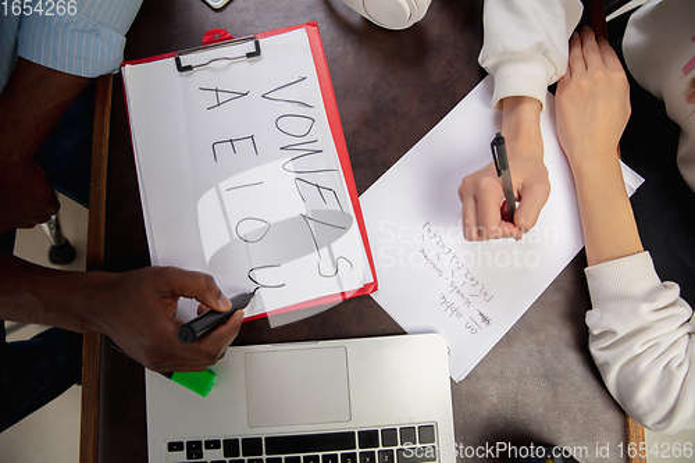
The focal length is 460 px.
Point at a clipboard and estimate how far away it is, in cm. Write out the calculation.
Location: (249, 164)
Edge pixels: (193, 50), (313, 306)
Size in pixels = √((313 − 193)² + (306 − 50)²) = 283 px
Physical size ≈ 32.8 cm
Distance = focal length × physical size ÷ size in pixels = 460 × 32.8 ÷ 283 = 53.3 cm
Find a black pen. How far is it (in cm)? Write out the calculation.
Location: (503, 173)
Edge pixels: (498, 132), (513, 221)
Size in pixels = √((513 − 498)² + (221 − 132)²) = 90 px
Physical size ≈ 8.8 cm
Distance = focal length × physical size ÷ size in pixels = 460 × 8.8 ÷ 90 = 45.0 cm
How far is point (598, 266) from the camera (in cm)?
50.7
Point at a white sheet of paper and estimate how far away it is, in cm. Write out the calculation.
Location: (441, 246)
Edge pixels: (452, 377), (491, 79)
Size in pixels = √((491 − 452)² + (377 − 79)²) = 301 px
Physical size ≈ 34.8 cm
Distance = focal length × physical size ÷ size in pixels = 460 × 34.8 ÷ 301 = 53.2 cm
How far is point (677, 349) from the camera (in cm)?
50.2
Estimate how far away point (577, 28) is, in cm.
58.3
